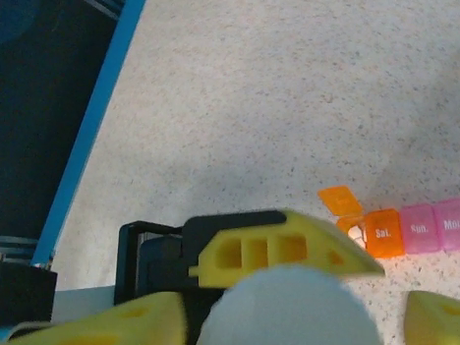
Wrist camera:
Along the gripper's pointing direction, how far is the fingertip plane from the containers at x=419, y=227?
7.4 inches in the pointing direction.
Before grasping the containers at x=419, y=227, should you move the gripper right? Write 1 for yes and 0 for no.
1
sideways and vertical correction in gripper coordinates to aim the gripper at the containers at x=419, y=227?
You'd move 4.1 inches to the right and 4.2 inches down.
